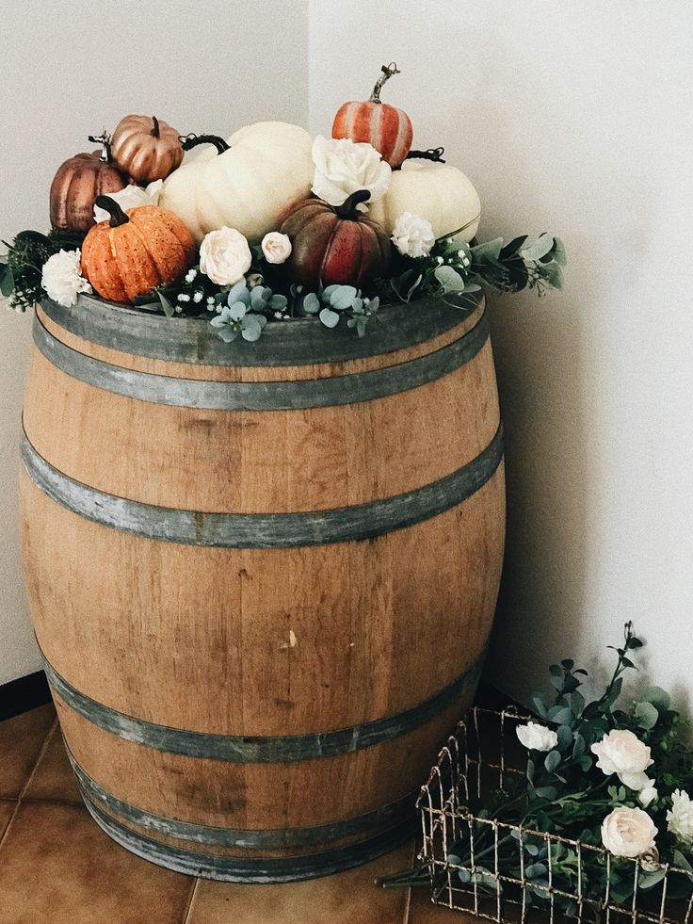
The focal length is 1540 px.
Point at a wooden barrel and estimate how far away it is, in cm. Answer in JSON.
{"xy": [262, 575], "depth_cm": 212.5}
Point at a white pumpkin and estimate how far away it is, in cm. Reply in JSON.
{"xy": [242, 182], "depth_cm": 215.9}
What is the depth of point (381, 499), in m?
2.143
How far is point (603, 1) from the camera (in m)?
2.229
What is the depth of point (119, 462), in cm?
213.1
